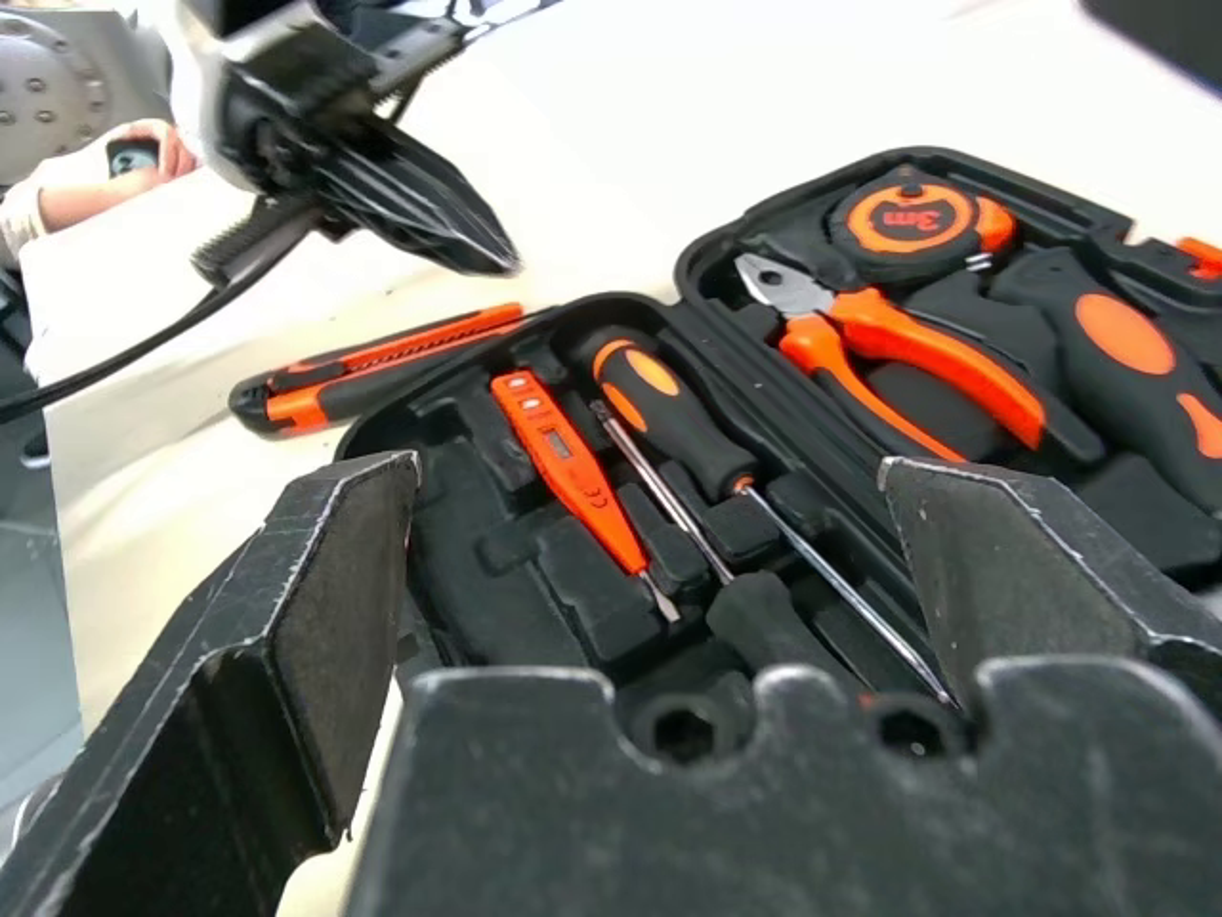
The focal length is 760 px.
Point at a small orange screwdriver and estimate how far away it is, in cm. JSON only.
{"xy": [562, 457], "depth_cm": 25.4}
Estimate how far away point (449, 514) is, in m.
0.271
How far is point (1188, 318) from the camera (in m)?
0.235
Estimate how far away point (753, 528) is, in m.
0.221
